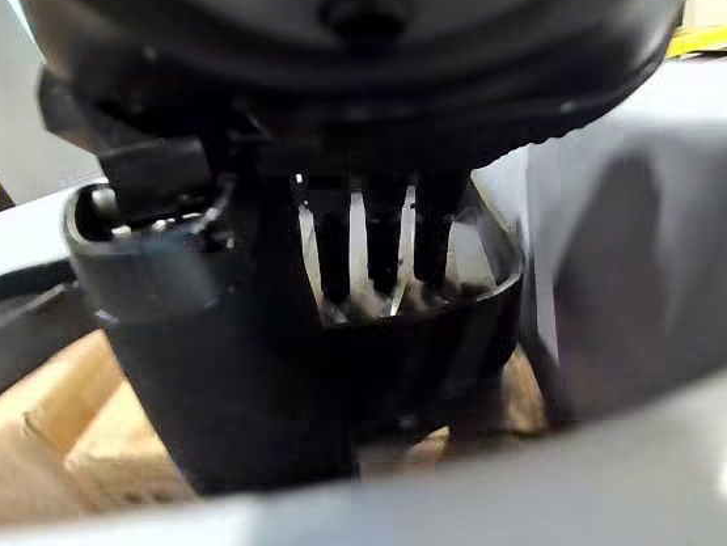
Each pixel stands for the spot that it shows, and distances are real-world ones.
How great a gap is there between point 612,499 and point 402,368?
47mm

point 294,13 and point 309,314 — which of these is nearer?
point 294,13

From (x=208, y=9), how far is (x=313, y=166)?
0.98 inches

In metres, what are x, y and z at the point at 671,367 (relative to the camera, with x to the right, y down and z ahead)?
(0.068, 0.021, 0.088)

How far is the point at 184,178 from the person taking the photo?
0.060 metres

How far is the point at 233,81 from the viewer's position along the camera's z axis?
0.051m

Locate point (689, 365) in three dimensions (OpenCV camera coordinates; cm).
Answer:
(6.8, 1.9, 8.3)

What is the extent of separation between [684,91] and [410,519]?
9.8 centimetres

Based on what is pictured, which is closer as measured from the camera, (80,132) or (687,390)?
(80,132)

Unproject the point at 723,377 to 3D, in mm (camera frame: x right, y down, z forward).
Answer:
(70, 20, 78)

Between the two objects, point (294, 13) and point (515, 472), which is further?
point (515, 472)

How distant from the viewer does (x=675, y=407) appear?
78 millimetres

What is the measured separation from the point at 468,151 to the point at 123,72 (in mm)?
49

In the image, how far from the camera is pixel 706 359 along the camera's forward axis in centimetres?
8.0

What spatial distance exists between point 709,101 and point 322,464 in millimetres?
104

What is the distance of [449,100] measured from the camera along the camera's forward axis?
0.053 meters

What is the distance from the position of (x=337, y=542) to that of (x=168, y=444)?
0.038 m

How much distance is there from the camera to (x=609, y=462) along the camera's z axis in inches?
2.64

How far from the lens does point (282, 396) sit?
2.93 inches

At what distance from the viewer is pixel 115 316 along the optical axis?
60mm

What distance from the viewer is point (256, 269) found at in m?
0.065
